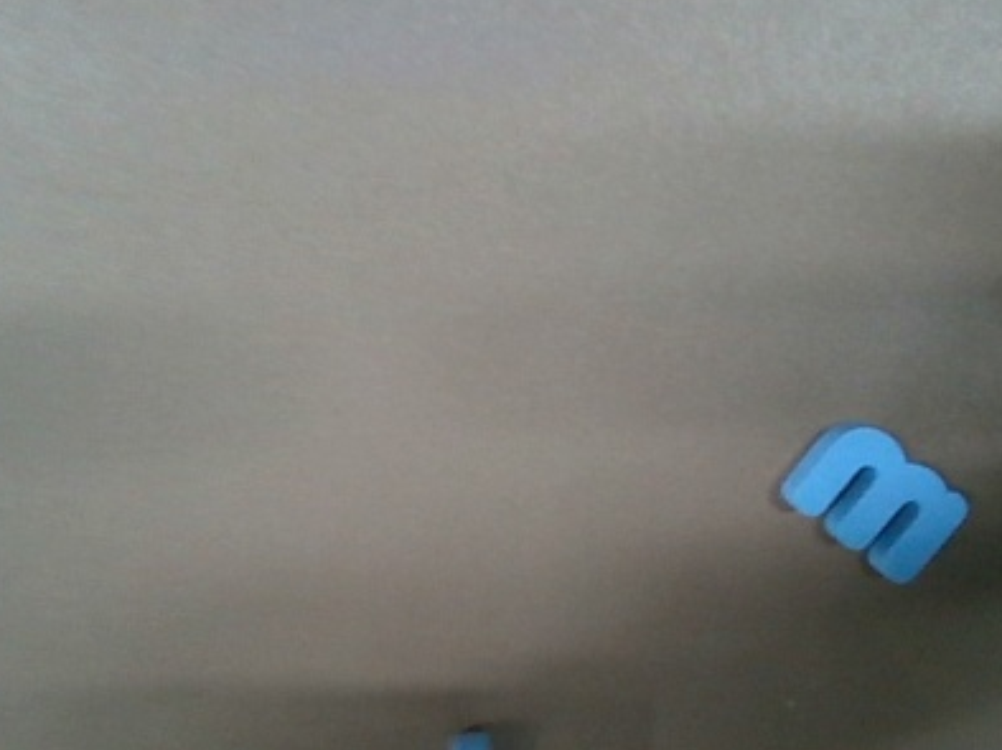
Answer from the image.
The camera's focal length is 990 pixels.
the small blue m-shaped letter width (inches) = 0.9
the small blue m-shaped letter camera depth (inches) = 8.4
